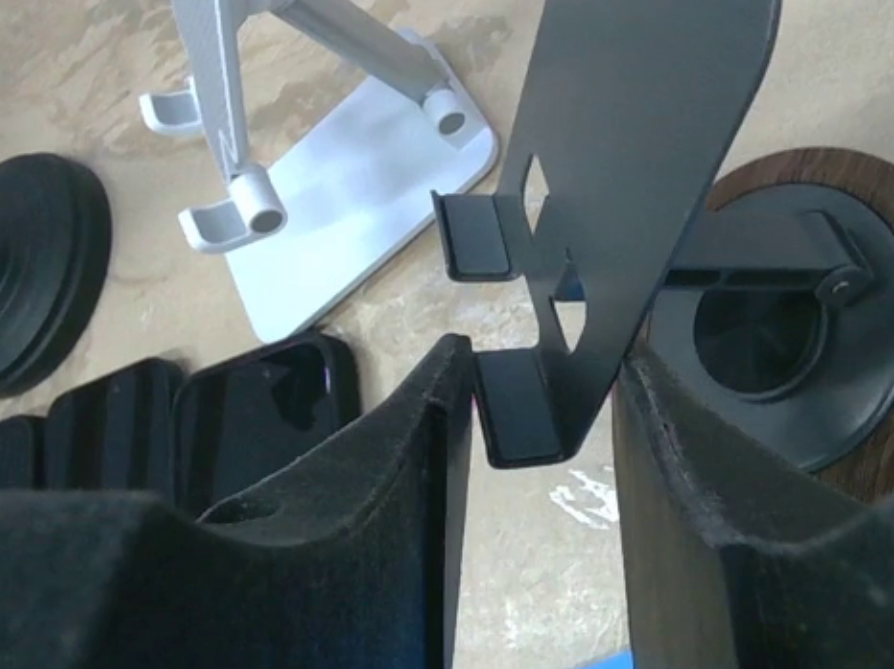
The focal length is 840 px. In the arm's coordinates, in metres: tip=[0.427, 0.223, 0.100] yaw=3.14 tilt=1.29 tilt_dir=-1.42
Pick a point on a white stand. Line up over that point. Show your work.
White stand: at (338, 177)
Going straight down, the gripper lands at: (550, 354)
Error right in the image ≈ -0.121 m
Error up in the image ≈ 0.094 m
Image right, in the arm's axes = (cos(yaw), sin(yaw)) = (cos(3.14), sin(3.14)) = (-1.000, 0.002)
Image up, in the arm's axes = (-sin(yaw), cos(yaw)) = (-0.002, -1.000)
Move = error right · image right + error up · image up = -0.121 · (-1.000, 0.002) + 0.094 · (-0.002, -1.000) = (0.121, -0.094) m
Goal = tip + move = (0.427, 0.223) + (0.121, -0.094) = (0.548, 0.129) m
Distance to move = √(0.121² + (-0.094)²) = 0.153 m
Lined up before the move (within 0.02 m)? 0.153 ≥ 0.02, so no
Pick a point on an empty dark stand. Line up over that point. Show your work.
Empty dark stand: at (664, 41)
Going straight down, the gripper lands at: (550, 354)
Error right in the image ≈ 0.037 m
Error up in the image ≈ 0.032 m
Image right, in the arm's axes = (cos(yaw), sin(yaw)) = (cos(3.14), sin(3.14)) = (-1.000, 0.002)
Image up, in the arm's axes = (-sin(yaw), cos(yaw)) = (-0.002, -1.000)
Move = error right · image right + error up · image up = 0.037 · (-1.000, 0.002) + 0.032 · (-0.002, -1.000) = (-0.037, -0.032) m
Goal = tip + move = (0.427, 0.223) + (-0.037, -0.032) = (0.390, 0.191) m
Distance to move = √((-0.037)² + (-0.032)²) = 0.049 m
Lined up before the move (within 0.02 m)? 0.049 ≥ 0.02, so no
